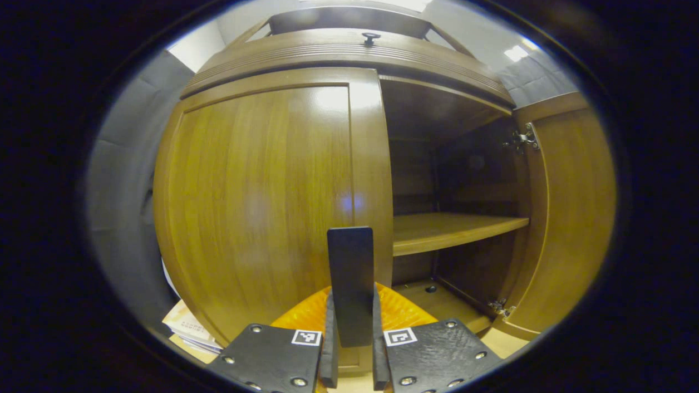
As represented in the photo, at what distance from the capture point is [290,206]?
0.506 ft

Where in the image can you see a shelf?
(451, 229)

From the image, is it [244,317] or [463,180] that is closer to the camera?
[244,317]

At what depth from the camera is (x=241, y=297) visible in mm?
143

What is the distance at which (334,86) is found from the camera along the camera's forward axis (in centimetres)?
16.0

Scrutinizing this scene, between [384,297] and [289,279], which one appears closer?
[384,297]

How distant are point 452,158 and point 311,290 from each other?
1.636 ft

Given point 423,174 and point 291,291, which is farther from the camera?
point 423,174

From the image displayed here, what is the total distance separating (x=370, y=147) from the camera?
6.47 inches

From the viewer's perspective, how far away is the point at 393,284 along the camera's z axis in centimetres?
51.8

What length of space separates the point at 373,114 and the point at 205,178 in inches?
7.53

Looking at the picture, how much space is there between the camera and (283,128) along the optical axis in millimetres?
152

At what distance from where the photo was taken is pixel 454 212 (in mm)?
437

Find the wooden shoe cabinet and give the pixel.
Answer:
[350,48]

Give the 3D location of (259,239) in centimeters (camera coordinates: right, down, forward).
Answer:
(-8.6, 4.6, 14.9)

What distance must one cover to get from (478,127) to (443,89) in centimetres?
20.0

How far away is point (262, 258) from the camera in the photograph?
14.9 cm

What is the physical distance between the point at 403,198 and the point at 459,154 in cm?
22.1

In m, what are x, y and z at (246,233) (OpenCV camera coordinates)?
(-0.098, 0.040, 0.147)
